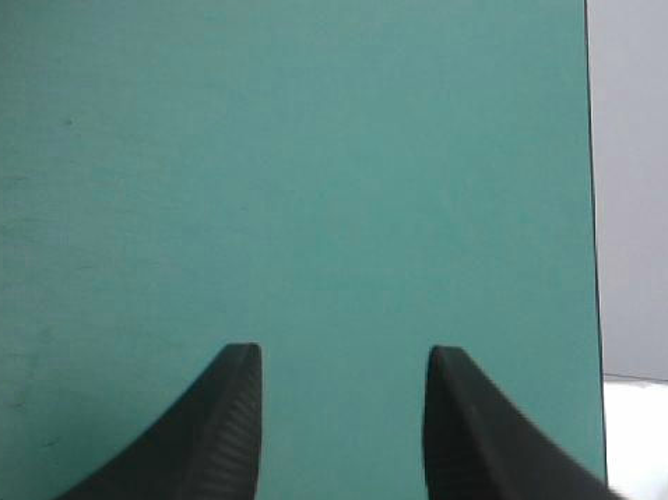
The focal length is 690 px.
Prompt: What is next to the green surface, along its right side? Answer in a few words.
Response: a pale grey surface

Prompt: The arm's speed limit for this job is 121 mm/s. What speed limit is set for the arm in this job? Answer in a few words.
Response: 121 mm/s

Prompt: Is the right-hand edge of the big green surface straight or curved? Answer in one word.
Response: straight

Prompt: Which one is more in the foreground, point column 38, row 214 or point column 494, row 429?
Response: point column 494, row 429

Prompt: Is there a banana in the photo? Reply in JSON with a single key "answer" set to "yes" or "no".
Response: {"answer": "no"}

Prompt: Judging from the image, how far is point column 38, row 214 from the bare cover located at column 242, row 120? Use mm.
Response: 120

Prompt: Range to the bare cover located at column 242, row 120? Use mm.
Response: 391

